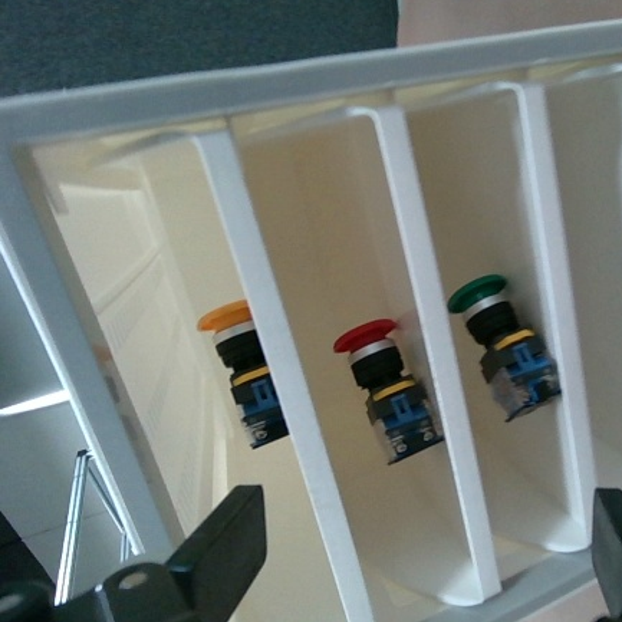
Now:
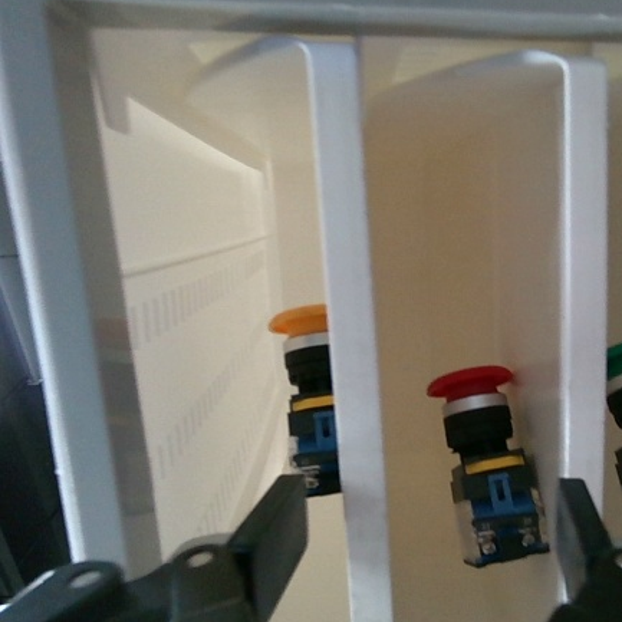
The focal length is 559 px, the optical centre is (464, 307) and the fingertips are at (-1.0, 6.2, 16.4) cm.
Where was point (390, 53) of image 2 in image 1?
[252, 120]
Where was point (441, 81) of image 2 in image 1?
[291, 128]
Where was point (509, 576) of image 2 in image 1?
[419, 463]
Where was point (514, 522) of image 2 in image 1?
[416, 425]
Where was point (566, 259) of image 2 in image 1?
[404, 243]
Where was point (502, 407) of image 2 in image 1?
[391, 348]
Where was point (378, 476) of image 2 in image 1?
[312, 416]
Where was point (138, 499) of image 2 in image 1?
[150, 468]
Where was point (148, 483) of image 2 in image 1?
[151, 454]
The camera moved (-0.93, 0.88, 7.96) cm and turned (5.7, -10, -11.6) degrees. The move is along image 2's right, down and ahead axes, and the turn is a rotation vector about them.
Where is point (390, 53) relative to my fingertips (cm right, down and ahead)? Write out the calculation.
In image 1: (252, 120)
Lens distortion: small
Without the rotation = (252, 120) rotated by (-5.7, 10, 11.6) degrees = (394, 160)
Disparity in y = 160 - 53 = 107 px
Pixels from centre = 160 - 307 = -147 px
Depth = (focal length × move down - pixels from centre × move ahead) / disparity = (559 × 0.88 - (-147) × 7.96) / 107 = (491.92 - (-1170.12)) / 107 = 1662.04 / 107 = 15.5 cm
Right of the camera = (x - centre x) × depth / focal length = (390 - 464) × 15.5 / 559 = -2.1 cm
Down from the camera = (y - centre y) × depth / focal length = (53 - 307) × 15.5 / 559 = -7.0 cm
Offset = (right, down, depth) - fingertips = (-2.1, -7.0, 15.5) - (-1.0, 6.2, 16.4) = (-1.1, -13.2, -0.9) cm
Between the fingers? no
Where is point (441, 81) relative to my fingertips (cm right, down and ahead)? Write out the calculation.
In image 1: (291, 128)
Lens distortion: small
Without the rotation = (291, 128) rotated by (-5.7, 10, 11.6) degrees = (427, 172)
Disparity in y = 172 - 81 = 91 px
Pixels from centre = 172 - 307 = -135 px
Depth = (focal length × move down - pixels from centre × move ahead) / disparity = (559 × 0.88 - (-135) × 7.96) / 91 = (491.92 - (-1074.6)) / 91 = 1566.52 / 91 = 17.2 cm
Right of the camera = (x - centre x) × depth / focal length = (441 - 464) × 17.2 / 559 = -0.7 cm
Down from the camera = (y - centre y) × depth / focal length = (81 - 307) × 17.2 / 559 = -7.0 cm
Offset = (right, down, depth) - fingertips = (-0.7, -7.0, 17.2) - (-1.0, 6.2, 16.4) = (0.3, -13.2, 0.8) cm
Between the fingers? no
